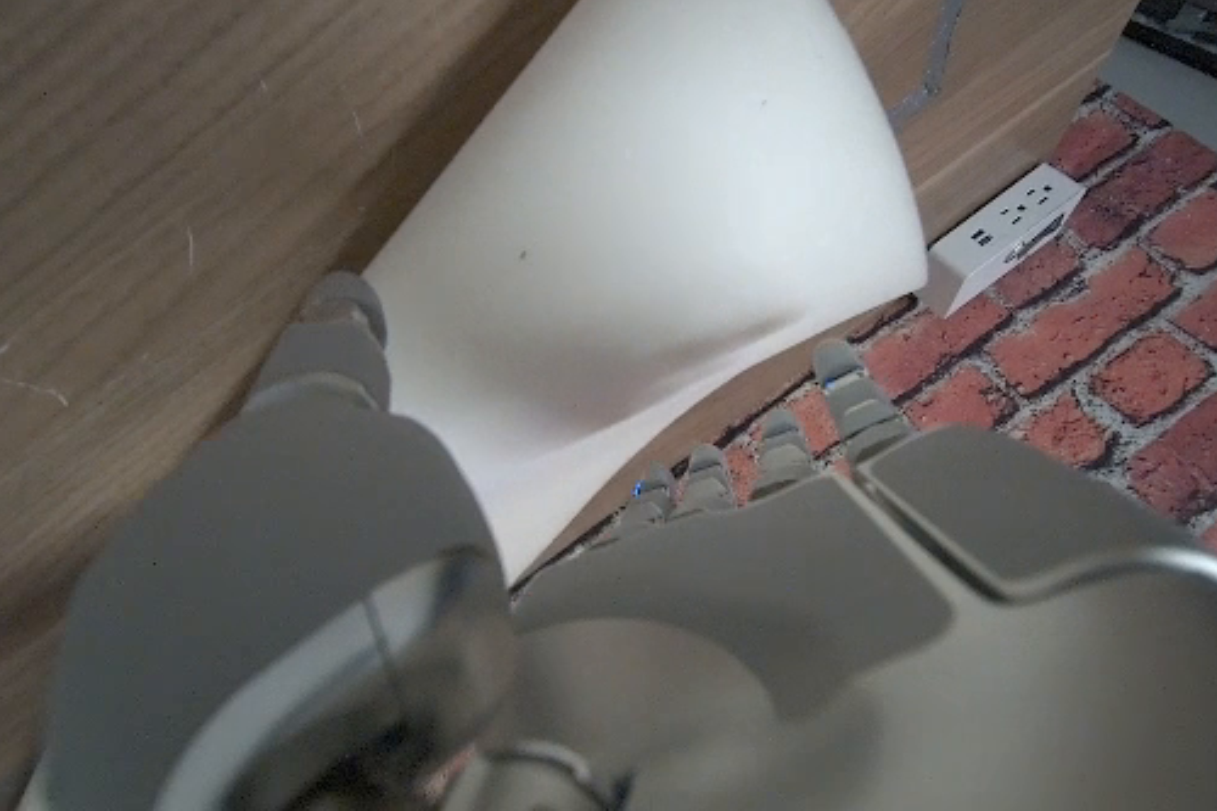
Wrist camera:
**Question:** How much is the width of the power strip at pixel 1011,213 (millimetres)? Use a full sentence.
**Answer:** Side to side, the width of the power strip at pixel 1011,213 is about 58 mm.

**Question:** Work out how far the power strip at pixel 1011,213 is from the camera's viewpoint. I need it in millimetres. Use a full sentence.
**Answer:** The power strip at pixel 1011,213 has a depth from the camera of 502 mm.

